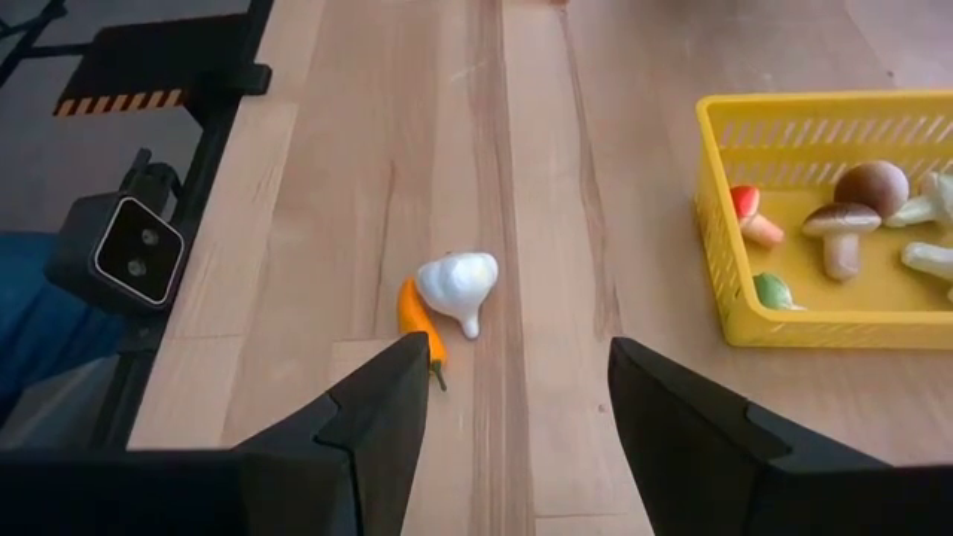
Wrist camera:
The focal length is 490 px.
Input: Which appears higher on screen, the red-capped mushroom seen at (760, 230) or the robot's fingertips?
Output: The red-capped mushroom seen at (760, 230).
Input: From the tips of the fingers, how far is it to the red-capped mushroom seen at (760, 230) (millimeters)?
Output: 178 mm.
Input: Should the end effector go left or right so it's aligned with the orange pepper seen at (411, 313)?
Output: Left.
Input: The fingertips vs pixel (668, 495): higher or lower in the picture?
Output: Higher.
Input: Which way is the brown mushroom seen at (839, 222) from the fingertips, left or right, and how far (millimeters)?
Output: Right 158 mm.
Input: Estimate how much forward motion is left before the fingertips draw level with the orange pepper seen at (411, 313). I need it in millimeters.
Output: 111 mm.
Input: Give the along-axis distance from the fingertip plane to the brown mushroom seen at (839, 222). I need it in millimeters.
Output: 124 mm.
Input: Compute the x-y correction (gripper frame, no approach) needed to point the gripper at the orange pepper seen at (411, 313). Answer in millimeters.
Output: Left 42 mm, down 43 mm.
